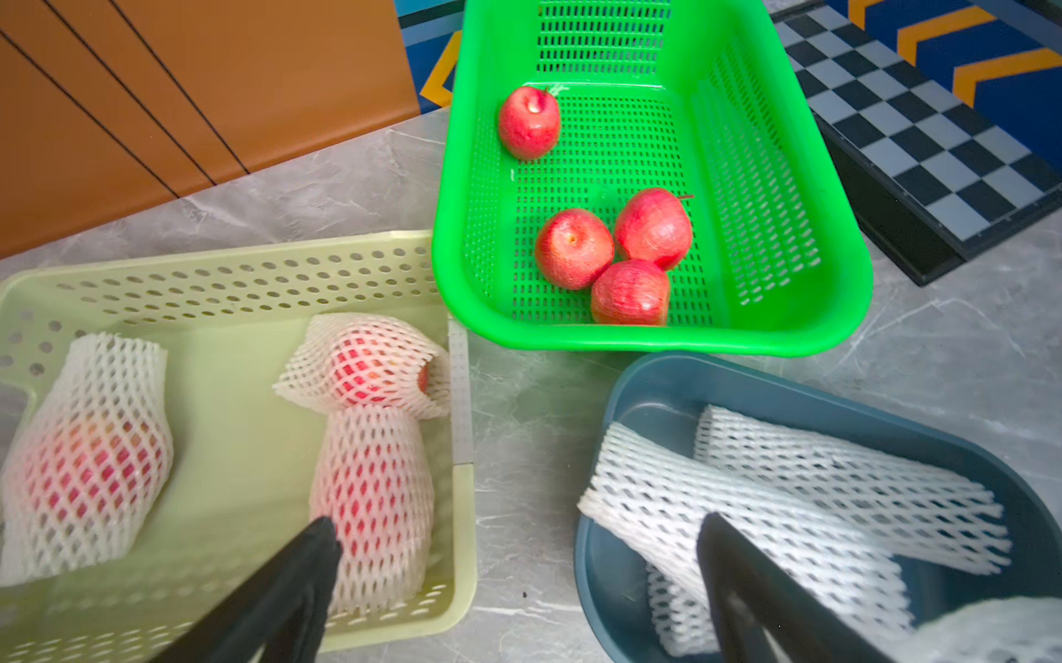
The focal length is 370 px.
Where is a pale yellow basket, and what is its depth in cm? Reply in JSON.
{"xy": [227, 307], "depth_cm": 29.1}
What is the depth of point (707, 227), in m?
0.353
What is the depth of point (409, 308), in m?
0.317
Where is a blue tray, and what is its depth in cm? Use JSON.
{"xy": [661, 392], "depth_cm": 27.6}
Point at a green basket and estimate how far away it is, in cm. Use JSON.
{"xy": [683, 106], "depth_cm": 41.8}
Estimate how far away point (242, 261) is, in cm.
24.9
